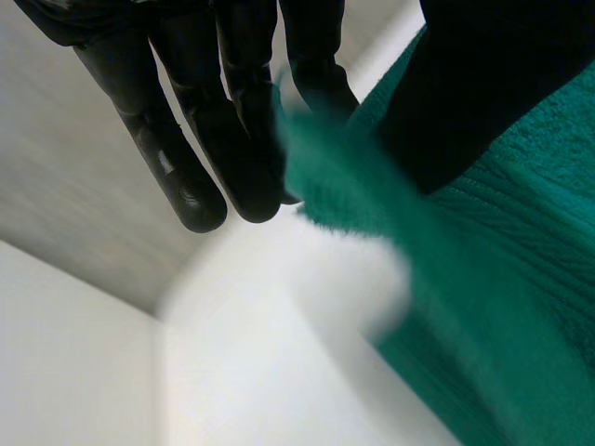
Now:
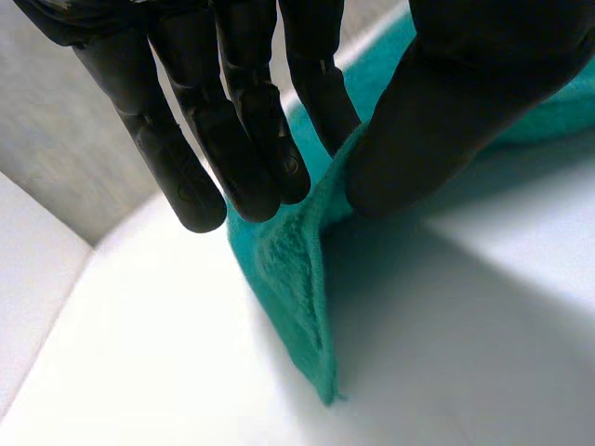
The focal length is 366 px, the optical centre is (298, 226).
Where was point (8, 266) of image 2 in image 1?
[102, 358]
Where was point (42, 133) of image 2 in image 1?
[85, 222]
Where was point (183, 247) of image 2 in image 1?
[270, 311]
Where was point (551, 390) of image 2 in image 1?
out of view
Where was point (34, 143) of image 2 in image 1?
[80, 233]
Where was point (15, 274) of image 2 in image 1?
[110, 365]
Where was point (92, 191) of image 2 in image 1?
[141, 263]
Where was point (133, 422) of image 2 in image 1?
out of view
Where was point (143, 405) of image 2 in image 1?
out of view
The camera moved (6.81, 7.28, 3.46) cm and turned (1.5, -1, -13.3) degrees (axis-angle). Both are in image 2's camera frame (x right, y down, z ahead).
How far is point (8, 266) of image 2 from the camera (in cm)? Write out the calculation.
In image 1: (102, 358)
Lens distortion: small
Without the rotation = (102, 358) rotated by (-1.5, 1, 13.3) degrees = (82, 319)
Disparity in x = 82 - 8 = 74 px
Pixels from centre = 82 - 298 = -216 px
Depth = (focal length * move right - pixels from centre * move ahead) / disparity = (366 * 6.81 - (-216) * 3.46) / 74 = (2492.46 - (-747.36)) / 74 = 3239.82 / 74 = 43.8 cm
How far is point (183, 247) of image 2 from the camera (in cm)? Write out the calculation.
In image 1: (270, 311)
Lens distortion: small
Without the rotation = (270, 311) rotated by (-1.5, 1, 13.3) degrees = (256, 313)
Disparity in x = 256 - 183 = 73 px
Pixels from centre = 256 - 298 = -42 px
Depth = (focal length * move right - pixels from centre * move ahead) / disparity = (366 * 6.81 - (-42) * 3.46) / 73 = (2492.46 - (-145.32)) / 73 = 2637.78 / 73 = 36.1 cm
